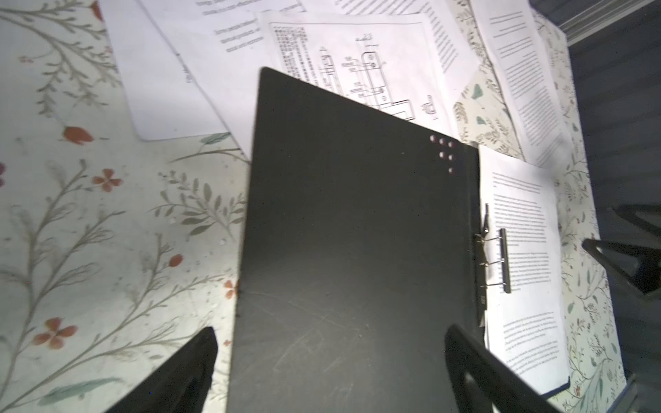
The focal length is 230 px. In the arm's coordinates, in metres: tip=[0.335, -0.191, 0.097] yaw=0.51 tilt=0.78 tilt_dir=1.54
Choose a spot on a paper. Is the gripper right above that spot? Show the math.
Paper: pixel (170, 108)
Going straight down, the gripper lands at: (276, 303)
Error right in the image ≈ -0.075 m
Error up in the image ≈ 0.119 m
Image right, in the arm's axes = (cos(yaw), sin(yaw)) = (cos(0.51), sin(0.51)) = (0.873, 0.488)
Image up, in the arm's axes = (-sin(yaw), cos(yaw)) = (-0.488, 0.873)
Move = error right × image right + error up × image up = -0.075 × (0.873, 0.488) + 0.119 × (-0.488, 0.873) = (-0.124, 0.067) m
New position = tip + move = (0.335, -0.191) + (-0.124, 0.067) = (0.211, -0.124) m
Length of the move = √((-0.124)² + 0.067²) = 0.141 m
Lined up (within 0.02 m)? 0.141 ≥ 0.02, so no
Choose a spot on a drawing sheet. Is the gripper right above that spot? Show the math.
Drawing sheet: pixel (368, 57)
Going straight down, the gripper lands at: (276, 303)
Error right in the image ≈ 0.082 m
Error up in the image ≈ 0.213 m
Image right, in the arm's axes = (cos(yaw), sin(yaw)) = (cos(0.51), sin(0.51)) = (0.873, 0.488)
Image up, in the arm's axes = (-sin(yaw), cos(yaw)) = (-0.488, 0.873)
Move = error right × image right + error up × image up = 0.082 × (0.873, 0.488) + 0.213 × (-0.488, 0.873) = (-0.032, 0.226) m
New position = tip + move = (0.335, -0.191) + (-0.032, 0.226) = (0.303, 0.035) m
Length of the move = √((-0.032)² + 0.226²) = 0.228 m
Lined up (within 0.02 m)? 0.228 ≥ 0.02, so no
